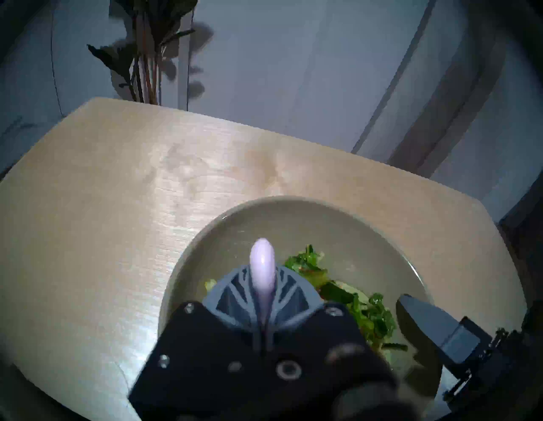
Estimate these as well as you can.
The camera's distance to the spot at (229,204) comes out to 28 cm.
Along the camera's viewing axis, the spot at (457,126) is 156 cm out.
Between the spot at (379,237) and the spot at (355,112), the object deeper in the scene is the spot at (355,112).
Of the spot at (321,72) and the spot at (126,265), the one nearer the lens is the spot at (126,265).
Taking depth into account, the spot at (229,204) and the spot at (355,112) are 162 cm apart.
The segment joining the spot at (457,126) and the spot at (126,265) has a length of 245 cm.
